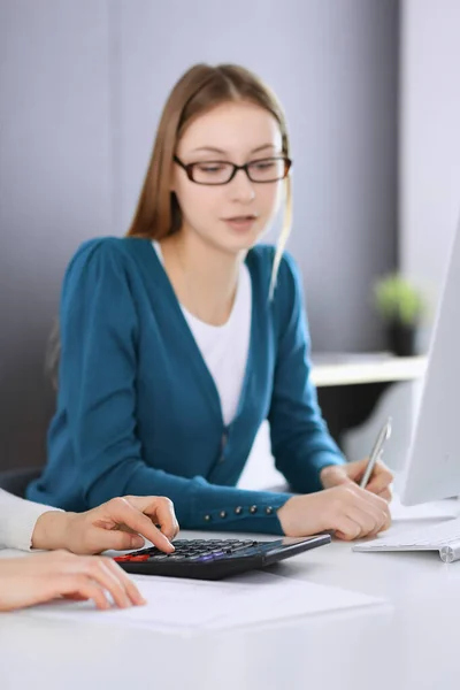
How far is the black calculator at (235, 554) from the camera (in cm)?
134.0
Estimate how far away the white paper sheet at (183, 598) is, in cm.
126.0
